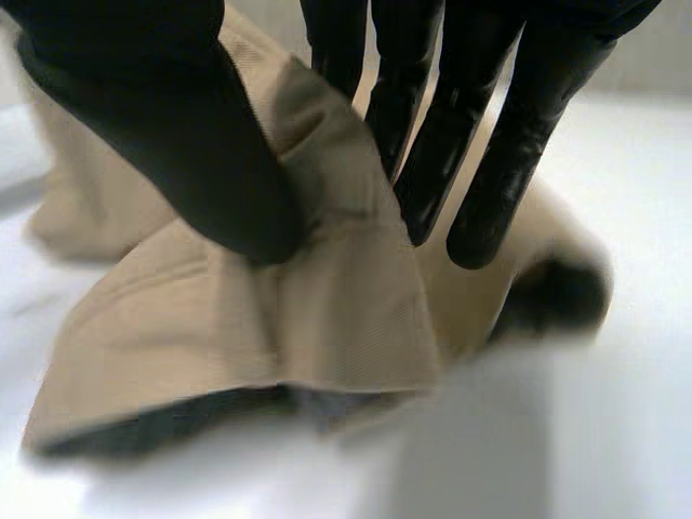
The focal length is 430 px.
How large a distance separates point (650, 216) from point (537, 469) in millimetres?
241

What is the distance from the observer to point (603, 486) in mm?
203

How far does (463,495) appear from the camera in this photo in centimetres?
20.9

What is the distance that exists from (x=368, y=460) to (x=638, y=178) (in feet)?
1.179

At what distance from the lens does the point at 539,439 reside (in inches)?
8.73

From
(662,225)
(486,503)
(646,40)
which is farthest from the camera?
(646,40)

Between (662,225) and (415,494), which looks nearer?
(415,494)

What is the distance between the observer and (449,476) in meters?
0.216

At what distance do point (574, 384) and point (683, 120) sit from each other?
51.4 cm

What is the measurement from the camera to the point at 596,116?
0.566 meters

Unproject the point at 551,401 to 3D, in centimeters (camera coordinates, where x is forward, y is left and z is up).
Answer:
(23.4, -11.6, -8.1)

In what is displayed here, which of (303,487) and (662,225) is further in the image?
(662,225)

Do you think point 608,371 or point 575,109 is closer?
point 608,371

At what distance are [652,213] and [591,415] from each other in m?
0.206

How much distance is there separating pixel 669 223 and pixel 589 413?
195mm

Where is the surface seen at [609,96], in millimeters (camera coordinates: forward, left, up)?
(637, -403, 240)

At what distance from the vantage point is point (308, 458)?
0.790 ft

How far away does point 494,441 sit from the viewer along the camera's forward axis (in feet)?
0.737

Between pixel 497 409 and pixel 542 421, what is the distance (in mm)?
23

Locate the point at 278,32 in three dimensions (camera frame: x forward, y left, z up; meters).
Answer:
(0.808, 0.122, 0.426)

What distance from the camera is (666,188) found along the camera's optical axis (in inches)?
14.86

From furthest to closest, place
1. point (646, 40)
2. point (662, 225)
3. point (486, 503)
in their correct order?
point (646, 40) → point (662, 225) → point (486, 503)

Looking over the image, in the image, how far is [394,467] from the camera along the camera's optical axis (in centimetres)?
22.6
